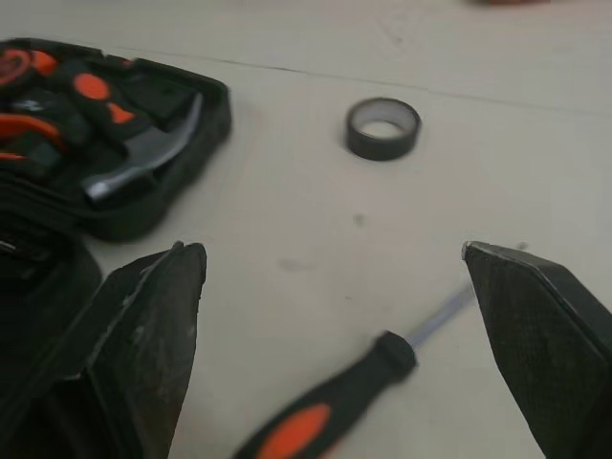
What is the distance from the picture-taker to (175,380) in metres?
0.07

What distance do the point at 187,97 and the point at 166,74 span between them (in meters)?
0.03

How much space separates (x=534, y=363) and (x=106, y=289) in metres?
0.08

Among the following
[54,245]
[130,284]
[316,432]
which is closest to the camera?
[130,284]

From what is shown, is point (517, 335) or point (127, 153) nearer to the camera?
point (517, 335)

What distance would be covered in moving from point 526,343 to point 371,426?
112 millimetres

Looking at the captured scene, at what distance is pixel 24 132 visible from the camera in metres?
0.25

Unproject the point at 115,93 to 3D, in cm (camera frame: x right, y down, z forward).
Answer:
(-13.6, -9.9, 26.5)

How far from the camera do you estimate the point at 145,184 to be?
225 mm

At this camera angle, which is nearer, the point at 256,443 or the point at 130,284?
the point at 130,284

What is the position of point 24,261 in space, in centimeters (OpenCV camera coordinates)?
(-15.5, 1.7, 20.4)

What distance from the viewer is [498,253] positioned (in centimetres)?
8.5

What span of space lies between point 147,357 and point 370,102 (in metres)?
0.27

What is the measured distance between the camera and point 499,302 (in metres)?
0.08

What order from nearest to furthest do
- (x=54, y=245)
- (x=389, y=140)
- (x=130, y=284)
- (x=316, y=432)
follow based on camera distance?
(x=130, y=284) < (x=316, y=432) < (x=54, y=245) < (x=389, y=140)

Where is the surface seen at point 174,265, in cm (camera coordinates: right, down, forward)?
(-2.7, 0.7, 7.6)

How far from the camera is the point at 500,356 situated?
8.2 cm

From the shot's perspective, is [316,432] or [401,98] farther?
[401,98]

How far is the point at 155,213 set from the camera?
0.23 m

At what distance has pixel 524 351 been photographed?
0.239 ft

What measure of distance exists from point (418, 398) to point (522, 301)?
0.11 meters

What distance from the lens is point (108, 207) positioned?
216mm

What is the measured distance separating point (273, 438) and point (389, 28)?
396 millimetres
